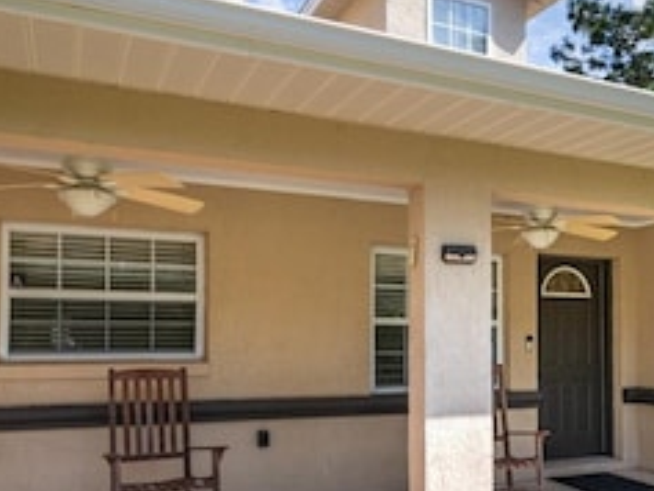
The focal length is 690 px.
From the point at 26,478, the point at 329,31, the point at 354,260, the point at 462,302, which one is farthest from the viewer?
the point at 354,260

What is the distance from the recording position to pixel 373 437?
22.2 feet

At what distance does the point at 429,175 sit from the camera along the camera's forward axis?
4254 millimetres

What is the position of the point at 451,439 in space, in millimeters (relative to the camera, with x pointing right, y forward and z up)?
(809, 4202, -1246)

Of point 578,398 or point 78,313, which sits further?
point 578,398

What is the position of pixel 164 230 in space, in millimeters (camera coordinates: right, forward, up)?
(-1361, 6372, 91)

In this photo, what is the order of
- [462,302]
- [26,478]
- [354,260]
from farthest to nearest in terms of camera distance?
[354,260] > [26,478] > [462,302]

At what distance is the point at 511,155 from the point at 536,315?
145 inches

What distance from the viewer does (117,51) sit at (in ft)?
10.8

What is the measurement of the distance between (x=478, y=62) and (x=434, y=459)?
92.8 inches

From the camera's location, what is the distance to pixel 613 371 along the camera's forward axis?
7.77 metres

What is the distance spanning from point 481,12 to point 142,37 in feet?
22.4

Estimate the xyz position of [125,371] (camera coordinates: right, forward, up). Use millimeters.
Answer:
(-1609, 5942, -1077)

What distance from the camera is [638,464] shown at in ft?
24.5

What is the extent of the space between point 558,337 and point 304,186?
3.67m

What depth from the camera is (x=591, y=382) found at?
7891mm

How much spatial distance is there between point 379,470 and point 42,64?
190 inches

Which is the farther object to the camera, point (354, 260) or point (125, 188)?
point (354, 260)

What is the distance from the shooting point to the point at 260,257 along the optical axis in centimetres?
660

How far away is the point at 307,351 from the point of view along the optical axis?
6659 millimetres

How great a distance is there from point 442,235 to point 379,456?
10.8 feet

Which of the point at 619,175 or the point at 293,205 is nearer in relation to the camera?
the point at 619,175

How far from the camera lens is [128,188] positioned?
4945mm
